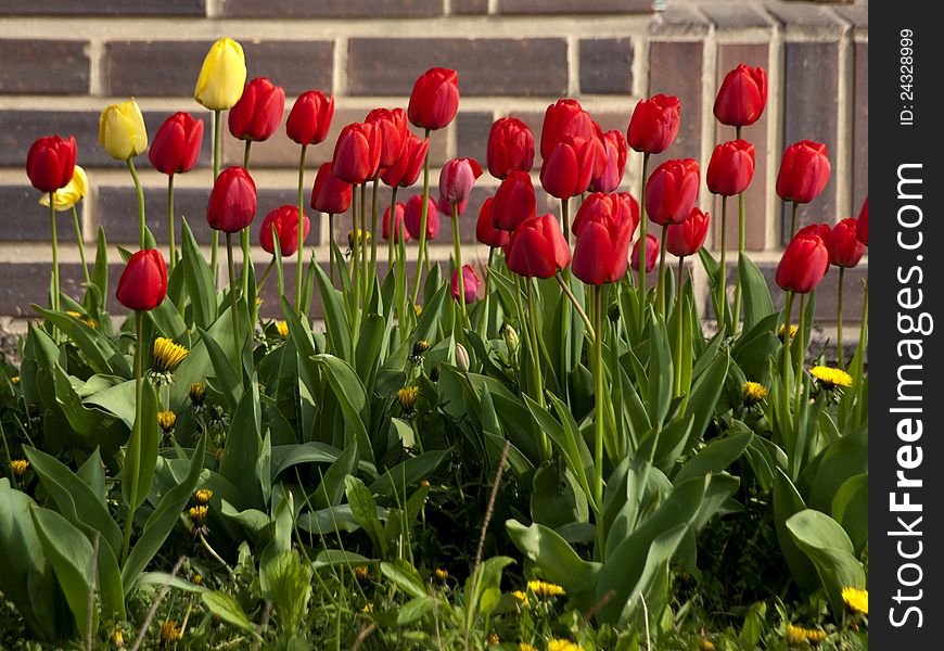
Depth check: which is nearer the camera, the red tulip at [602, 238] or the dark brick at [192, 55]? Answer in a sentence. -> Of the dark brick at [192, 55] and the red tulip at [602, 238], the one nearer the lens is the red tulip.
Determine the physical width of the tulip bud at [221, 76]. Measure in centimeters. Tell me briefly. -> The tulip bud at [221, 76] measures 4.3 centimeters across.
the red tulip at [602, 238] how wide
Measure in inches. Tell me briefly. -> Measured across, the red tulip at [602, 238] comes to 1.6 inches.
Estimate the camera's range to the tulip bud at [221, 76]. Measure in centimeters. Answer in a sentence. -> The distance between the lens and the tulip bud at [221, 76] is 156.9 centimeters.
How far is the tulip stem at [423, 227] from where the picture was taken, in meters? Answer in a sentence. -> The estimated depth of the tulip stem at [423, 227] from the camera is 1.628 meters.
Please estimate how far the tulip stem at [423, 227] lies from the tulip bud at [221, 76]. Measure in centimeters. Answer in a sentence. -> The vector from the tulip stem at [423, 227] to the tulip bud at [221, 76] has a length of 23.8 centimeters.
